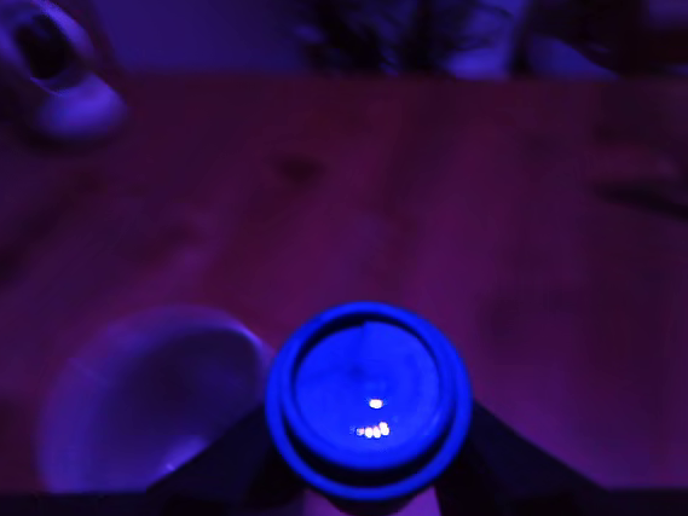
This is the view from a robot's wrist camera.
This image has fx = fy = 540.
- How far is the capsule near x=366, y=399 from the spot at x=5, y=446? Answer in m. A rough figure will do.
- ~0.29m
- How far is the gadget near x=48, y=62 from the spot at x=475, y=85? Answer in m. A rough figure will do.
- ~0.37m
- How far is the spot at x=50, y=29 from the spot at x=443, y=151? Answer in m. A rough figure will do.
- ~0.34m
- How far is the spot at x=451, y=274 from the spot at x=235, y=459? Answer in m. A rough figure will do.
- ~0.26m
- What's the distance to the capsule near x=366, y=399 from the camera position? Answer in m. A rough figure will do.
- ~0.09m
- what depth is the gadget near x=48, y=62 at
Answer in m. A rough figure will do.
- ~0.47m
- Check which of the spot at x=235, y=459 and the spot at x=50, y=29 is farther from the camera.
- The spot at x=50, y=29
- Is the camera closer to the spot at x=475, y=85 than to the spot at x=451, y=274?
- No
